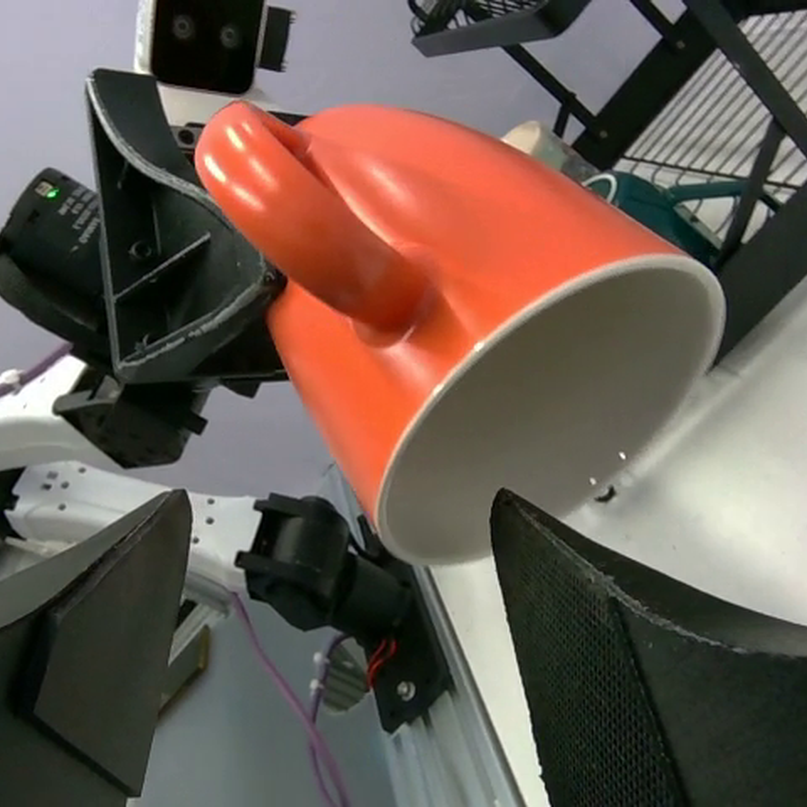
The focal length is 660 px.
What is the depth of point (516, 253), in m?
0.11
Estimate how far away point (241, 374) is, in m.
0.22
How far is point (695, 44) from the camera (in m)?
0.58
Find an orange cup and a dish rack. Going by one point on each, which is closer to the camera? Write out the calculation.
Orange cup: pixel (485, 332), depth ≈ 10.3 cm
Dish rack: pixel (779, 125), depth ≈ 35.2 cm
Depths: 10.3 < 35.2
Answer: orange cup
